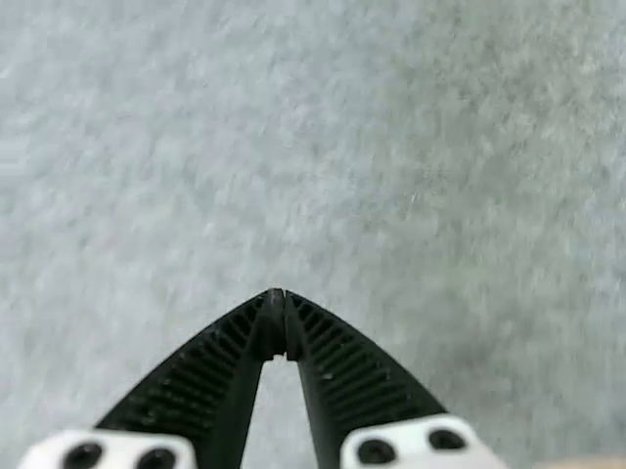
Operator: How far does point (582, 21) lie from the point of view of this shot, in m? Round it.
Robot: 0.26
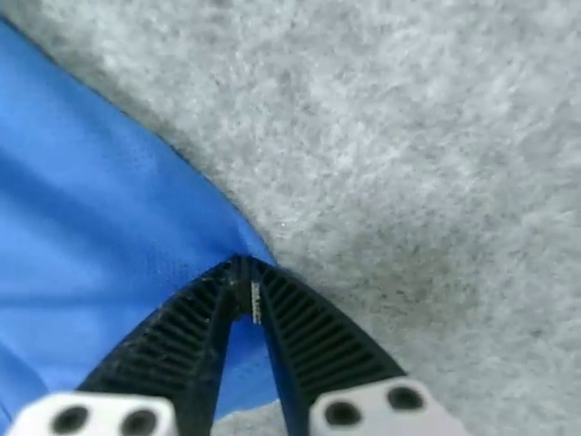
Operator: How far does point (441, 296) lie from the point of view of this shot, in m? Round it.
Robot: 0.12
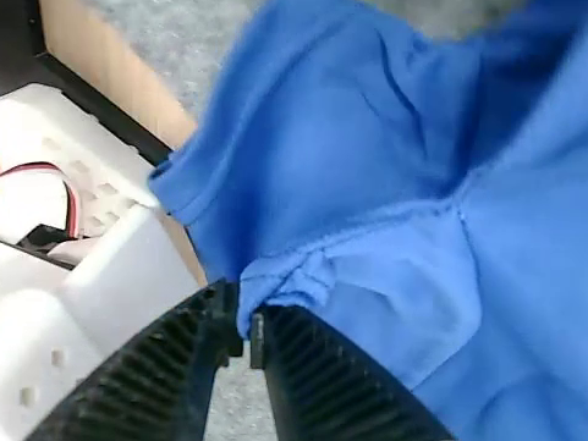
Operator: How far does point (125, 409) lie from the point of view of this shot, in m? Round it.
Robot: 0.09
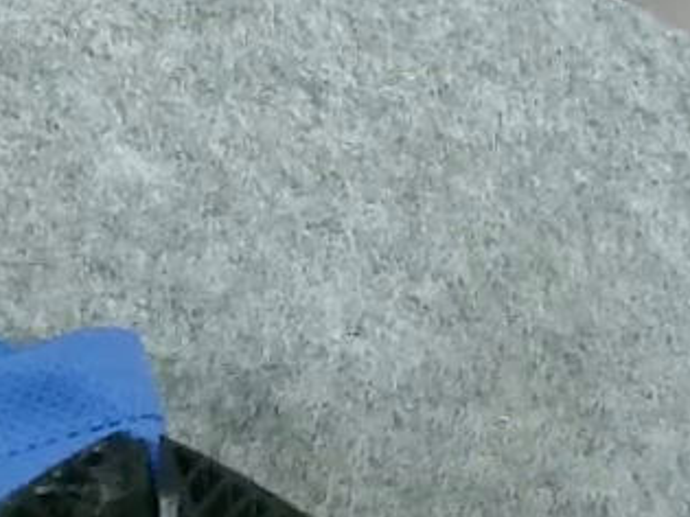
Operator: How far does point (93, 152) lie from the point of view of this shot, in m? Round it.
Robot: 0.21
